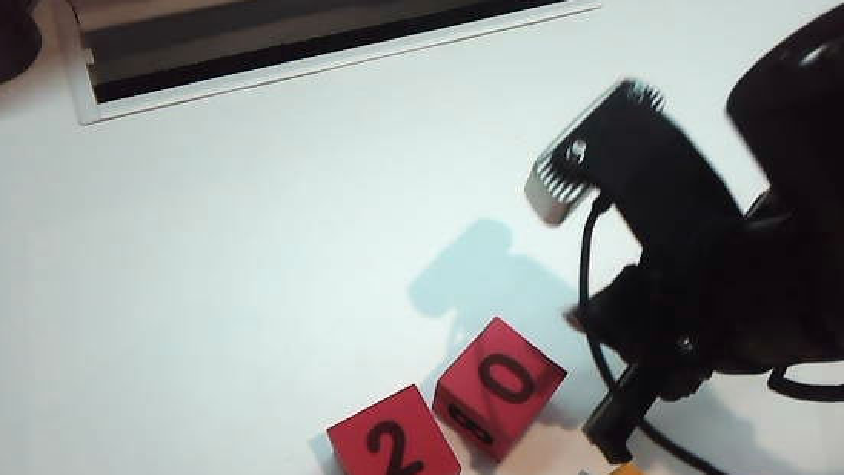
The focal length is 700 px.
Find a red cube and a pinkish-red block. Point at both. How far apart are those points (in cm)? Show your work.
Red cube: pixel (397, 458), depth ≈ 34.5 cm
Pinkish-red block: pixel (500, 381), depth ≈ 36.2 cm
Gap across the image ≈ 6.3 cm
Depth gap = 36.2 - 34.5 = 1.7 cm
Distance = √(gap across the image² + depth gap²) = √(6.3² + 1.7²) = 6.5 cm
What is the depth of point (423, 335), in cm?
42.8
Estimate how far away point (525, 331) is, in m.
0.437
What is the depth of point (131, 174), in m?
0.455
